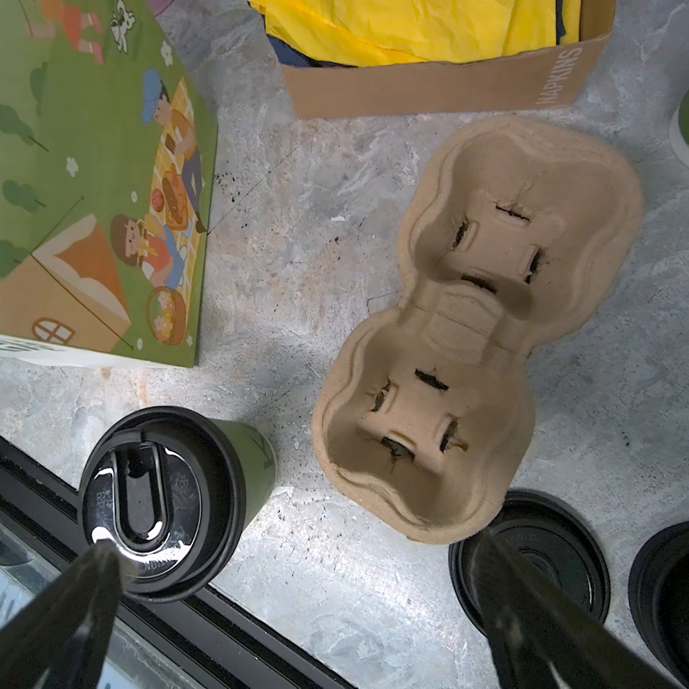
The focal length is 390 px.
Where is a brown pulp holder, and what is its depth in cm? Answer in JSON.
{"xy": [519, 228], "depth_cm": 23.7}
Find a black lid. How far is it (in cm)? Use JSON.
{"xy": [531, 525], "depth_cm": 23.6}
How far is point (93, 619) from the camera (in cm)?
7.9
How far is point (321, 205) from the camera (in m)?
0.315
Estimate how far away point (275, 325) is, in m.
0.312
